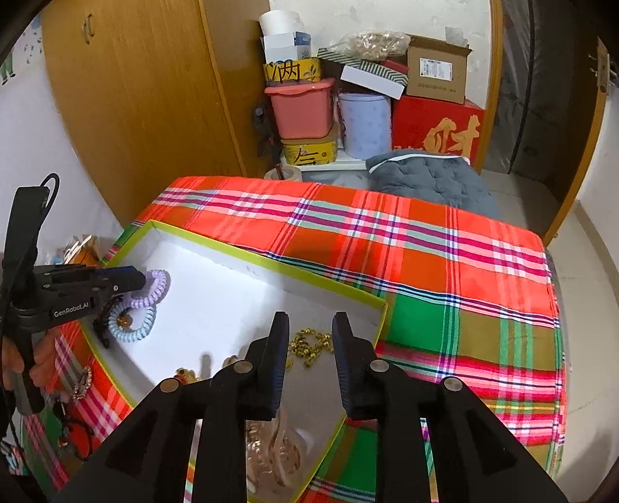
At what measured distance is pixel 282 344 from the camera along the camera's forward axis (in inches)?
3.73

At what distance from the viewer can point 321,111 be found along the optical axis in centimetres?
73.6

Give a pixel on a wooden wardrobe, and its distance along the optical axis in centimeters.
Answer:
(144, 92), 46.5 centimeters

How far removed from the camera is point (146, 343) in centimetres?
17.6

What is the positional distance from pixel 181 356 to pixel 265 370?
0.134m

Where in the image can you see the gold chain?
(310, 342)

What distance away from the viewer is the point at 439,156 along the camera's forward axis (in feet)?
2.347

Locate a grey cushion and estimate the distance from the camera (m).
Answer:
[429,179], 0.631 m

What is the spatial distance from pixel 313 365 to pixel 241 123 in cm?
67.7

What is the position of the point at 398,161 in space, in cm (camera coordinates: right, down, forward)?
(28.9, -29.7, 72.3)

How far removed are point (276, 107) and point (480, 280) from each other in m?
0.791

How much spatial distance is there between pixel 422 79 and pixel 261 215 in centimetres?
84.4

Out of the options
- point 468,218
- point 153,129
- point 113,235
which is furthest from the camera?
point 113,235

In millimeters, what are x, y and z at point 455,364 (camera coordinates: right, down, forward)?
(107, 82, 141)

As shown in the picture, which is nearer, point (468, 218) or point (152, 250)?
point (468, 218)

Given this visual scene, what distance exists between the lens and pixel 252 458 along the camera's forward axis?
0.289ft

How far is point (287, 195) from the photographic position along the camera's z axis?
28.9cm

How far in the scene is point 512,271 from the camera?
0.180 metres

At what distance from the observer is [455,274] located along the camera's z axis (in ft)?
0.628

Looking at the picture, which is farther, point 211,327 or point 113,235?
point 113,235
